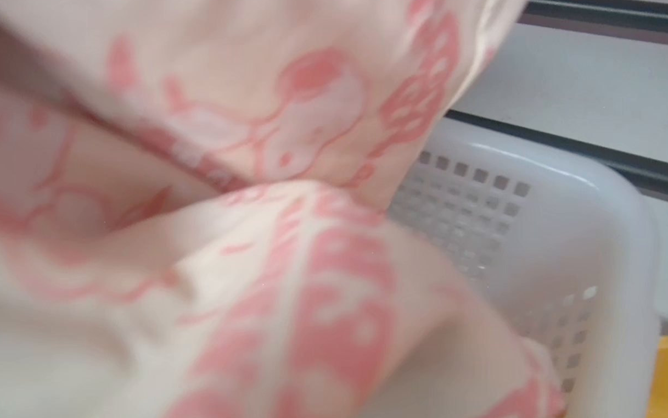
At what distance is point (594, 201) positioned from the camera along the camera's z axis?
19.4cm

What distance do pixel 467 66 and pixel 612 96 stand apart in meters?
0.317

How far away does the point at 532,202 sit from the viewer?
8.69 inches

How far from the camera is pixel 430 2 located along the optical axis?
0.099 meters

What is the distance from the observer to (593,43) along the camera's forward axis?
0.394m

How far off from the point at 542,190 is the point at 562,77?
0.700 feet

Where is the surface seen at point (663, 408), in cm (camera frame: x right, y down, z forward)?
(18.8, 10.8, 22.1)

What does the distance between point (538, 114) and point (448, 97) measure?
0.915 ft

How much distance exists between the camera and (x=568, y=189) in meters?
0.205

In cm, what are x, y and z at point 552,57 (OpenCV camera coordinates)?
(20.5, -13.1, 39.2)

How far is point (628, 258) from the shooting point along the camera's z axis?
177 millimetres

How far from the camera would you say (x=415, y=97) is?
0.113 meters

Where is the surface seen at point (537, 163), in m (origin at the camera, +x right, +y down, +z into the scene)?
(0.107, -0.021, 0.213)

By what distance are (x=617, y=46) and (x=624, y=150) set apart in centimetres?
11.5

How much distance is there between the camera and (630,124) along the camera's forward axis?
1.122 feet

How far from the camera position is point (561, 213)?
20.7 cm
